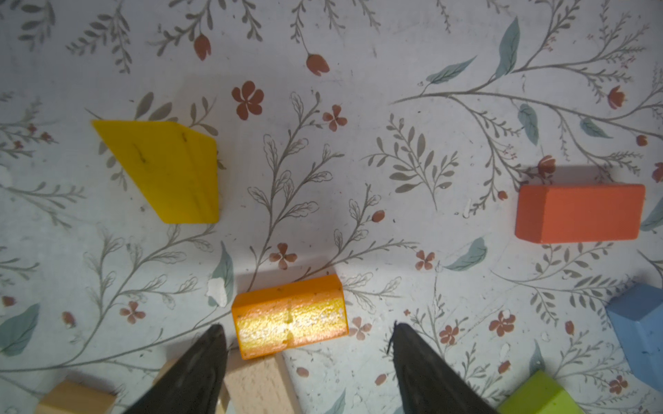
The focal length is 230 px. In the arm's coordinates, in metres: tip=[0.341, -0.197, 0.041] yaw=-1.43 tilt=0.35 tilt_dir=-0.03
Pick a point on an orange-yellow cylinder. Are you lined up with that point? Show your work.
Orange-yellow cylinder: at (290, 317)
Going straight down, the gripper lands at: (306, 302)
Error right in the image ≈ -0.009 m
Error up in the image ≈ -0.008 m
Image right, in the arm's axes = (cos(yaw), sin(yaw)) = (cos(-1.43), sin(-1.43)) = (0.140, -0.990)
Image up, in the arm's axes = (-sin(yaw), cos(yaw)) = (0.990, 0.140)
Move = error right · image right + error up · image up = -0.009 · (0.140, -0.990) + (-0.008) · (0.990, 0.140) = (-0.009, 0.008) m
Goal = tip + move = (0.341, -0.197) + (-0.009, 0.008) = (0.332, -0.189) m
Distance to move = √((-0.009)² + 0.008²) = 0.012 m
Lined up (within 0.02 m)? 0.012 < 0.02, so yes
